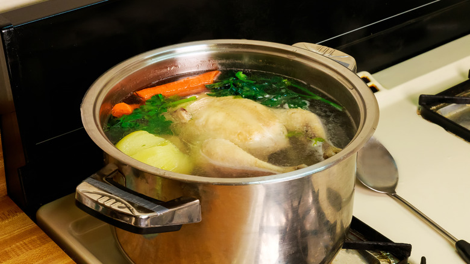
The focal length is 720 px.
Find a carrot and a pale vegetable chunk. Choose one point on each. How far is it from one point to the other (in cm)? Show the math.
Carrot: pixel (181, 86), depth ≈ 77.3 cm
Pale vegetable chunk: pixel (155, 152), depth ≈ 66.5 cm
Offset in the image plane ≈ 6.9 cm
Depth offset = 77.3 - 66.5 = 10.8 cm
Distance = √(offset in the image plane² + depth offset²) = √(6.9² + 10.8²) = 12.8 cm
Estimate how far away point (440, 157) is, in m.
0.86
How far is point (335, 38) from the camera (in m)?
1.00
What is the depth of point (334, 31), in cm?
98.9
